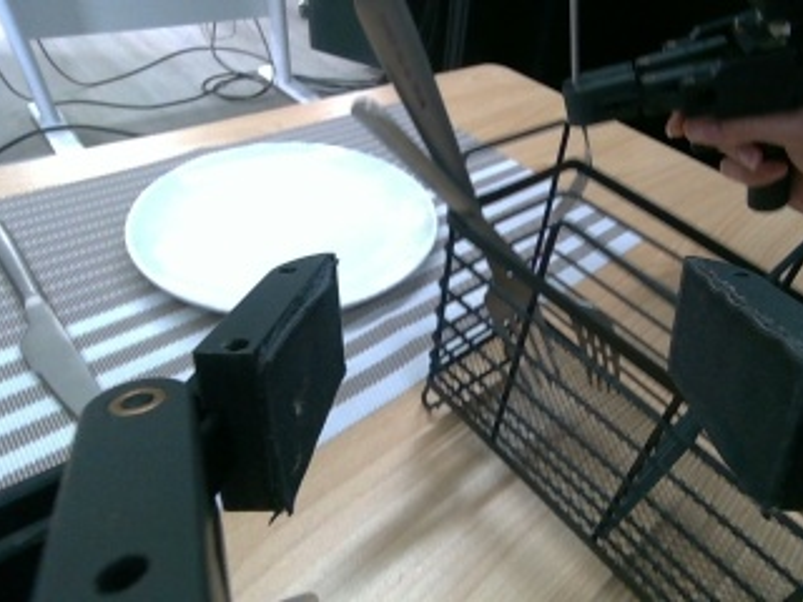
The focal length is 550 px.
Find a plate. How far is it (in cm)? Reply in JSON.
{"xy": [264, 204], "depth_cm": 39.6}
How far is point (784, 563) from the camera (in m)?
0.25
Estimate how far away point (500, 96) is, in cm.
62.1
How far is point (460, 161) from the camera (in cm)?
18.2
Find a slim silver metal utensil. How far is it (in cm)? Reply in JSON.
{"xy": [51, 357], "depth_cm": 27.6}
